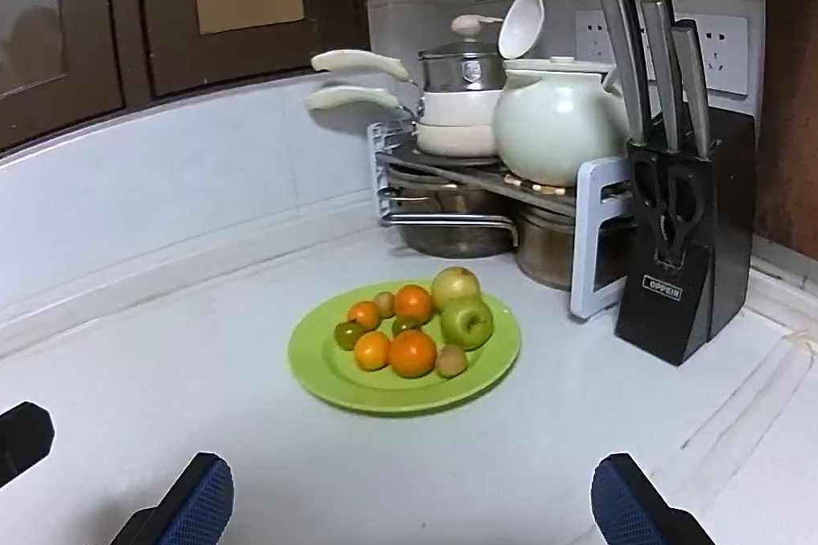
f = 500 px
is the lime-green plate near [322, 366] left or right of the green apple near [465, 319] in this picture?
Answer:
left
With the lime-green plate near [322, 366] as the goal, is the required motion of the black knife block near [679, 304] to the left or to the right in the image?
Answer:
left
Is the green apple too wide for a 4 inches grip? (yes/no)
Answer:
no
